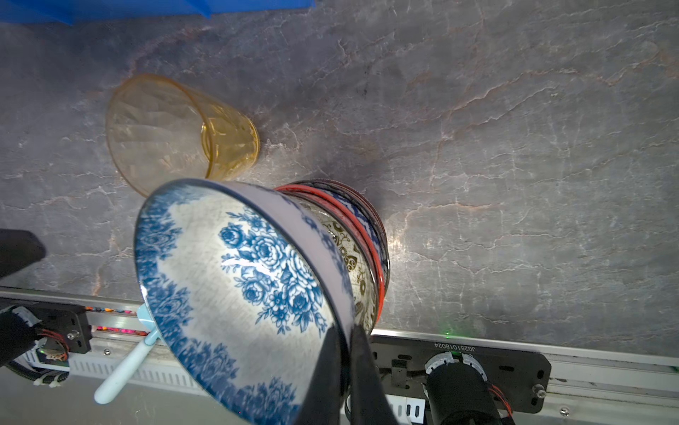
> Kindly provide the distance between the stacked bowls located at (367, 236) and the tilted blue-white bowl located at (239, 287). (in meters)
0.087 m or so.
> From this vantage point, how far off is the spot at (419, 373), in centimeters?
The camera is 27.0 cm from the spot at (419, 373).
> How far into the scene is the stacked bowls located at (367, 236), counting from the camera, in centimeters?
The camera is 14.4 cm from the stacked bowls located at (367, 236).
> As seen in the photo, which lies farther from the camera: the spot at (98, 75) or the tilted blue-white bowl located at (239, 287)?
Looks like the spot at (98, 75).
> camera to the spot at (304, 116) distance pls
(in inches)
9.4 in, roughly.
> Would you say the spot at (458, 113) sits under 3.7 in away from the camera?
no
